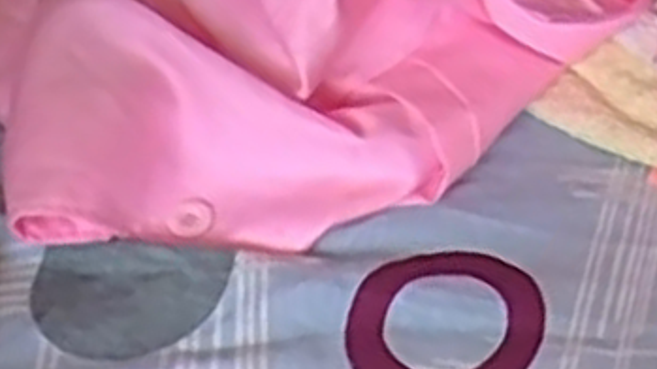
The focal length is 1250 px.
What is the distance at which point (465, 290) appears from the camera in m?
0.60

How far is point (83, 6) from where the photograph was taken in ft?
2.11

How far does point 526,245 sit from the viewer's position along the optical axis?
61.9 cm

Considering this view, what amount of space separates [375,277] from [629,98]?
0.580ft

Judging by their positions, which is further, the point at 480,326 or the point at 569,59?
the point at 569,59

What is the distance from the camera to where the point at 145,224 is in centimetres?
62.8

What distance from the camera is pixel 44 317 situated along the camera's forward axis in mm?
603

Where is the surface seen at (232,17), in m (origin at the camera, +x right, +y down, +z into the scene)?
(-0.050, -0.088, 0.660)

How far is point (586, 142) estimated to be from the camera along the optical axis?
2.169 ft

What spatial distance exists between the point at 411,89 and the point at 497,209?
77mm

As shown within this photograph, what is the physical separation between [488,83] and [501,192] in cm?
5.8

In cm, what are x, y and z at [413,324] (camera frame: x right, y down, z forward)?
(4.0, 6.6, 59.0)

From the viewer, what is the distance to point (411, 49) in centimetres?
66.6

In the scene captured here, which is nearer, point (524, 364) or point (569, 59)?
point (524, 364)

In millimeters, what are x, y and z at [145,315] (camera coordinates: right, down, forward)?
(-84, 60, 602)

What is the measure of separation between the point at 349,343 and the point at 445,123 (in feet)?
0.40

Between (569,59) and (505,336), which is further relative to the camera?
(569,59)

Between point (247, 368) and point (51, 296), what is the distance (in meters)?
0.10

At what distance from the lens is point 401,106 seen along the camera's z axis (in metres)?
0.63

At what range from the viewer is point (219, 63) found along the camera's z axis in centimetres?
62.9

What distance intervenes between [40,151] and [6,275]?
62 millimetres
